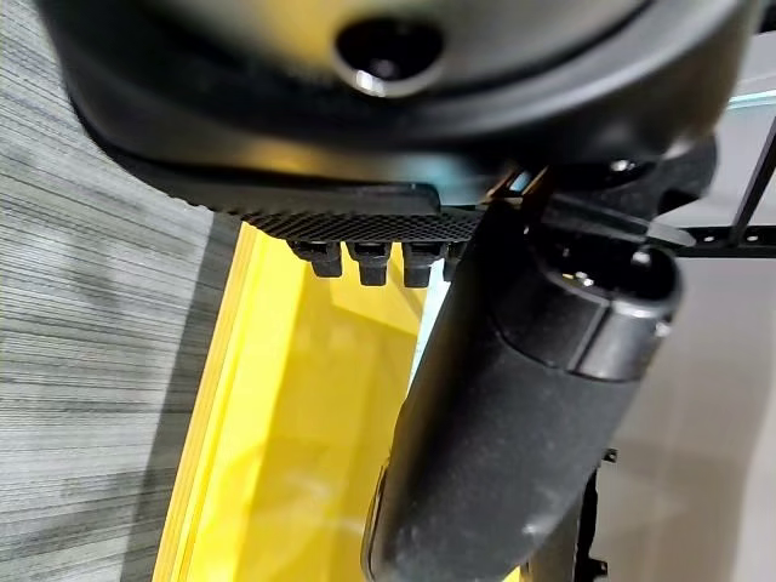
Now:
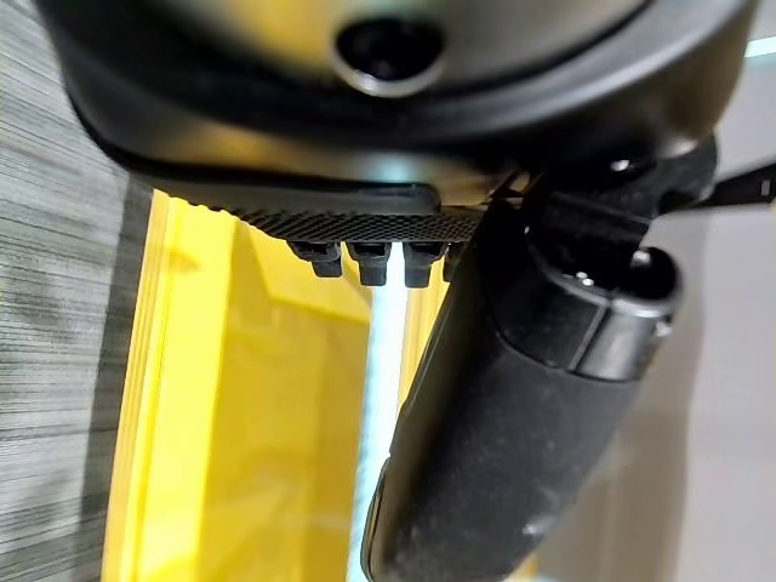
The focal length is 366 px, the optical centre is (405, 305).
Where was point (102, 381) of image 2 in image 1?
[180, 367]
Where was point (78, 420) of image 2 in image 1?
[154, 400]
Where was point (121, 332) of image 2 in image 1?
[202, 325]
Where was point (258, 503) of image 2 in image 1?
[301, 500]
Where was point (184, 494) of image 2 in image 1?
[241, 481]
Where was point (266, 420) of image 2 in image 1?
[317, 421]
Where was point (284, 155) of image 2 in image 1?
on the gripper
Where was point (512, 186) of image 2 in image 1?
on the gripper
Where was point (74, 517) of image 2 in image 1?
[138, 489]
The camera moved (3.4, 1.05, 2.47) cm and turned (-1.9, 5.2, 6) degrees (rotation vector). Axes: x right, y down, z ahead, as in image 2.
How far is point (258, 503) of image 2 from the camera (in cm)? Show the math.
Same point in image 1: (301, 500)
Lens distortion: small
Corrected for the turn = (301, 500) rotated by (1.9, -5.2, -6) degrees = (287, 501)
Disparity in x = 287 - 258 = 29 px
Pixels from centre = 287 - 405 = -118 px
Depth = (focal length * move right - pixels from centre * move ahead) / disparity = (366 * 3.4 - (-118) * 2.47) / 29 = (1244.4 - (-291.46)) / 29 = 1535.86 / 29 = 53.0 cm
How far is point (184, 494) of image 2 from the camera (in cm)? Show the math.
Same point in image 1: (241, 481)
Lens distortion: small
Corrected for the turn = (241, 481) rotated by (1.9, -5.2, -6) degrees = (222, 492)
Disparity in x = 222 - 184 = 38 px
Pixels from centre = 222 - 405 = -183 px
Depth = (focal length * move right - pixels from centre * move ahead) / disparity = (366 * 3.4 - (-183) * 2.47) / 38 = (1244.4 - (-452.01)) / 38 = 1696.41 / 38 = 44.6 cm
